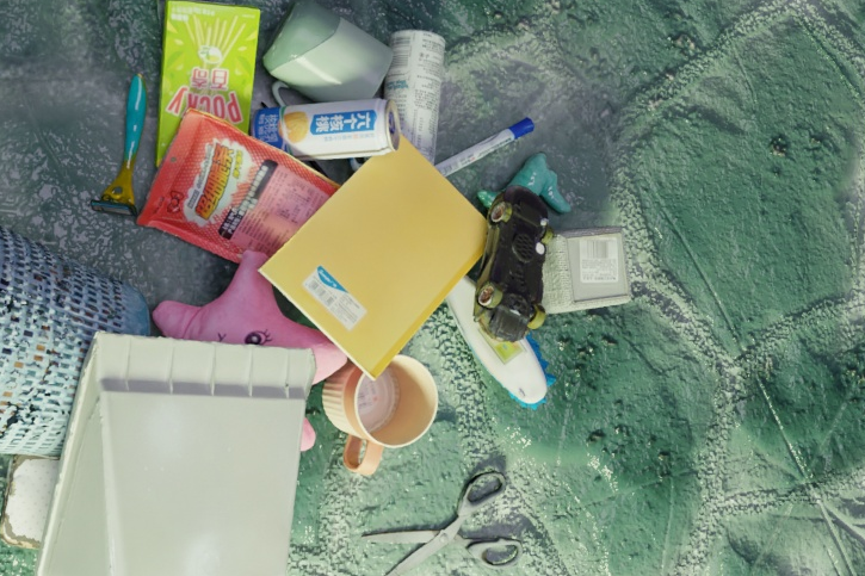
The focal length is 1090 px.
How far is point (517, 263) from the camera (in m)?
1.027
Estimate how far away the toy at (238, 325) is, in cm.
101.6
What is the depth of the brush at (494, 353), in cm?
108.6
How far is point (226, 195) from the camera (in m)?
0.996
